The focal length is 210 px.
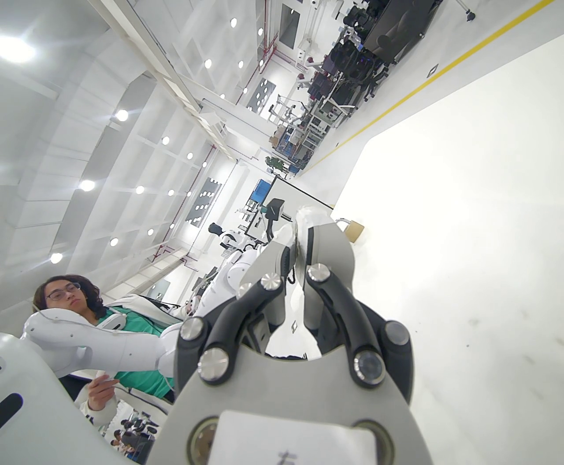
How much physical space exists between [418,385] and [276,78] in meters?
7.17

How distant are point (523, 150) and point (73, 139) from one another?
383.6 cm

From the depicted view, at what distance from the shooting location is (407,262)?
0.993ft

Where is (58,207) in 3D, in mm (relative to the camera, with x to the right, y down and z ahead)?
(-3215, -257, 2707)

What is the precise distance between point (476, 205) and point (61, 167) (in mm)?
3908

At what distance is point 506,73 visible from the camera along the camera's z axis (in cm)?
27.5

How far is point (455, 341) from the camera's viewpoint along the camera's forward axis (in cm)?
19.7

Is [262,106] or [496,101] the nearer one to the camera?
[496,101]

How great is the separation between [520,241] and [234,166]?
6.46 metres

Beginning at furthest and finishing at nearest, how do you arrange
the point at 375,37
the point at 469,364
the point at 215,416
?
the point at 375,37
the point at 469,364
the point at 215,416

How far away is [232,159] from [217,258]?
2945 millimetres

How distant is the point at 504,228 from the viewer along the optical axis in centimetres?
20.2

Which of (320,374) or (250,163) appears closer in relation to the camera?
(320,374)

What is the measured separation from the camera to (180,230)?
6.17m

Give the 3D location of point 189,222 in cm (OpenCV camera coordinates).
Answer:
(-289.4, -10.4, 617.2)

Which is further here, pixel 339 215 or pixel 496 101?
pixel 339 215

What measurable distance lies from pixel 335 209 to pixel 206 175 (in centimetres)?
613.1

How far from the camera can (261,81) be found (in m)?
5.88

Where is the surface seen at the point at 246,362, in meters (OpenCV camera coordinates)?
(-0.013, 0.042, 0.064)

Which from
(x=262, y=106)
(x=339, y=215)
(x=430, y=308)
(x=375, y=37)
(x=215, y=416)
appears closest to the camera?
(x=215, y=416)

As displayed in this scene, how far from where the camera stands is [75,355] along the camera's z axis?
0.43 m

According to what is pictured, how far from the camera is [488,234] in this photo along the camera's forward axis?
21.5 cm

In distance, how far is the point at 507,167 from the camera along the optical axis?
0.22 metres
